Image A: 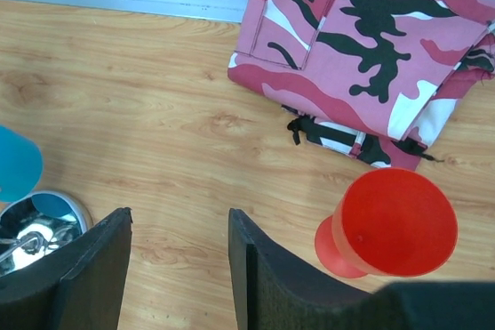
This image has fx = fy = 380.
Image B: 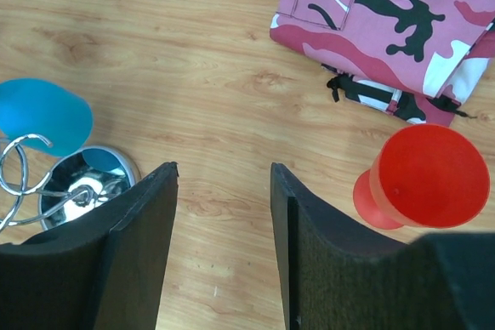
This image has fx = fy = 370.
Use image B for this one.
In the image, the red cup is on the right.
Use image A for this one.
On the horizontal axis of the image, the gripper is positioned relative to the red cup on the left.
